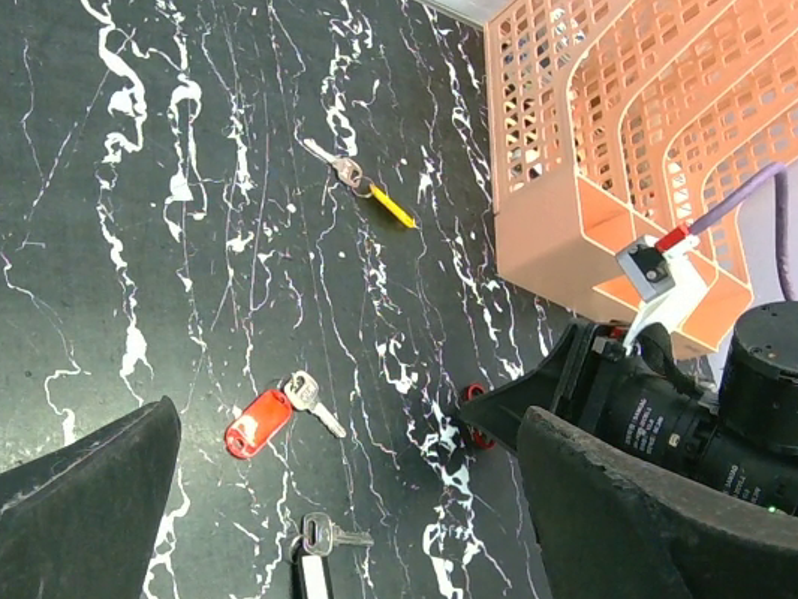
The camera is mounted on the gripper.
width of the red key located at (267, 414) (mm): 21
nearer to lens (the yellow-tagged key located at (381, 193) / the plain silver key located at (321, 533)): plain silver key
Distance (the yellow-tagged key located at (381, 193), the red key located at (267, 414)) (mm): 203
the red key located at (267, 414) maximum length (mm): 48
